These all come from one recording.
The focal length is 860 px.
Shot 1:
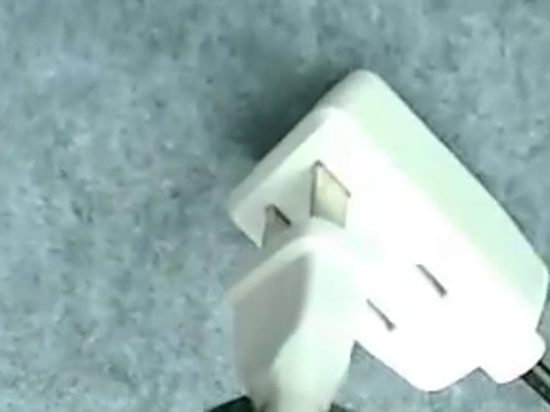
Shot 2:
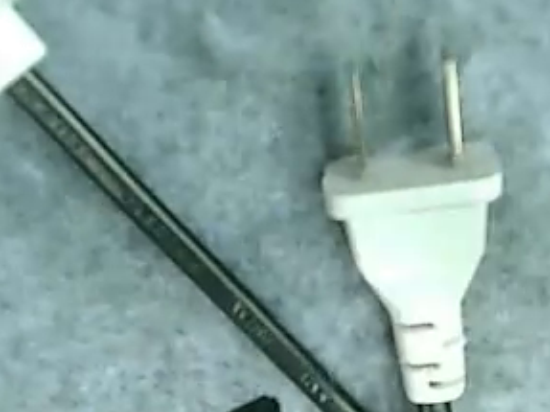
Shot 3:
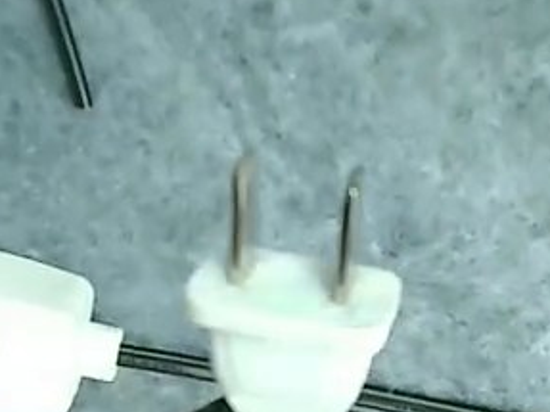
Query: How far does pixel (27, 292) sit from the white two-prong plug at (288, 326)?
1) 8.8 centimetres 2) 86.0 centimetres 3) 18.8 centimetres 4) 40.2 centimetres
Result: 1)
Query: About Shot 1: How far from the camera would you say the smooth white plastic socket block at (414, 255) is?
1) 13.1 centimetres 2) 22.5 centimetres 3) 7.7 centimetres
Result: 1)
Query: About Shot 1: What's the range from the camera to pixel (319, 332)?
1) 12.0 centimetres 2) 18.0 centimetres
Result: 1)
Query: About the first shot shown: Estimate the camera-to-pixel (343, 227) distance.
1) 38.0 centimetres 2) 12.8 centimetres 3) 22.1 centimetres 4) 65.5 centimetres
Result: 2)
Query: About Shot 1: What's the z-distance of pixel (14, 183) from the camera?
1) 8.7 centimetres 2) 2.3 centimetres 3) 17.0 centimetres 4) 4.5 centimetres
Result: 3)
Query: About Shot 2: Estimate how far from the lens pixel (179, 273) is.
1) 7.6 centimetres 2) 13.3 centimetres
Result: 2)
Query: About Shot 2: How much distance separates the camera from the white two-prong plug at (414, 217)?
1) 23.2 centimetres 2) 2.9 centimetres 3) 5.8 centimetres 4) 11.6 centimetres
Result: 4)
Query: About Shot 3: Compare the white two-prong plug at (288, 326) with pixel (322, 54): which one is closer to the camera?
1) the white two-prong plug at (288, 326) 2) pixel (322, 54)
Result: 1)
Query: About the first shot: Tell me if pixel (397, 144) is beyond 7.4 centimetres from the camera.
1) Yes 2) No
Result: 1)
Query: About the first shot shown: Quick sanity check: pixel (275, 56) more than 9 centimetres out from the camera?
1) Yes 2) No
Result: 1)
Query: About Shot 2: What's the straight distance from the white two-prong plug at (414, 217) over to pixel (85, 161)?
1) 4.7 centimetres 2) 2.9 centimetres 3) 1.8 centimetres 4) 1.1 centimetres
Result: 1)
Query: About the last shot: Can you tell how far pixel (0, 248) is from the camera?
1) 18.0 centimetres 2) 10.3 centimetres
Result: 1)
